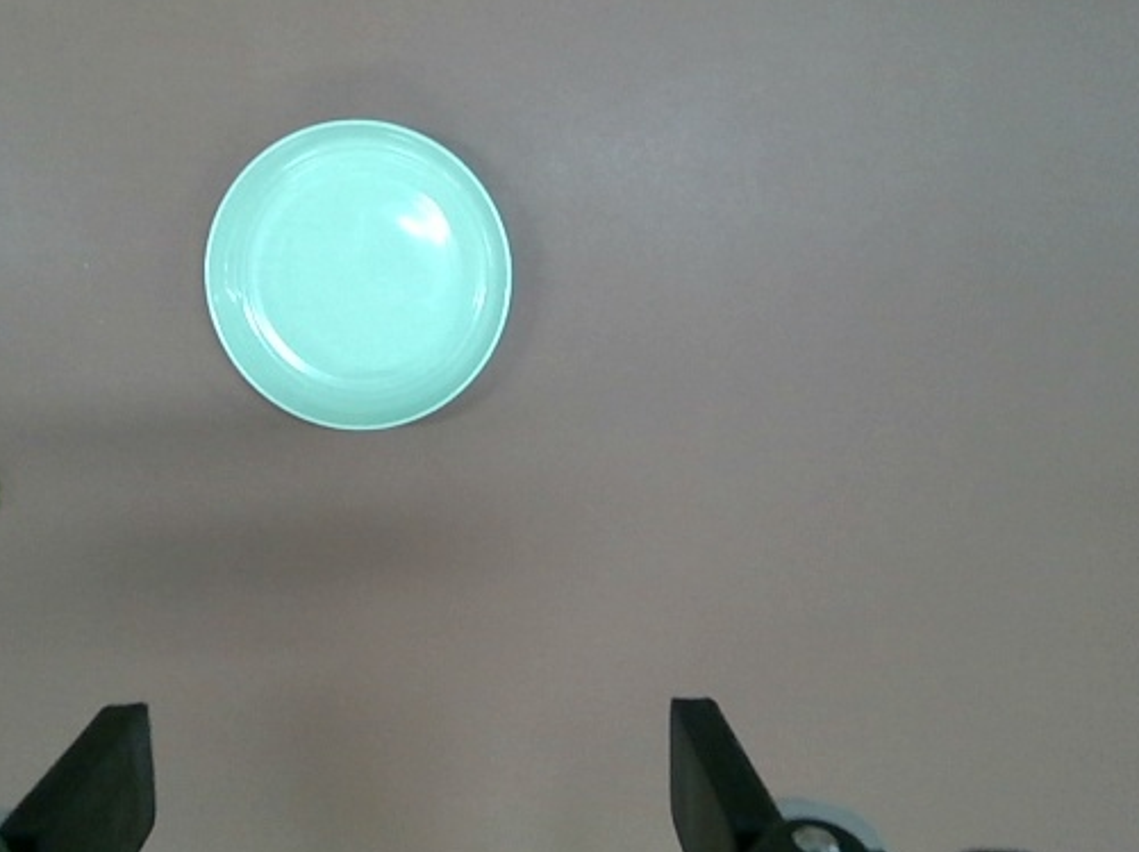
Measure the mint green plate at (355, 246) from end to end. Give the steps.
Physical size ≈ 19.9 cm
Edge pixels: (358, 121), (358, 428)
Apparent size = 428 - 121 = 307 px
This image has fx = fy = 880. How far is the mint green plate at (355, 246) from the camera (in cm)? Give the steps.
Depth = focal length * physical size / apparent size = 880 * 19.9 / 307 = 57.0 cm
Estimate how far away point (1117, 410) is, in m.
0.591
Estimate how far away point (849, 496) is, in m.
0.605
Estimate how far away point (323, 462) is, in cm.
61.1
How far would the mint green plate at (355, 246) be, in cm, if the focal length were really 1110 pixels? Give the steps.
Depth = focal length * physical size / apparent size = 1110 * 19.9 / 307 = 72.0 cm
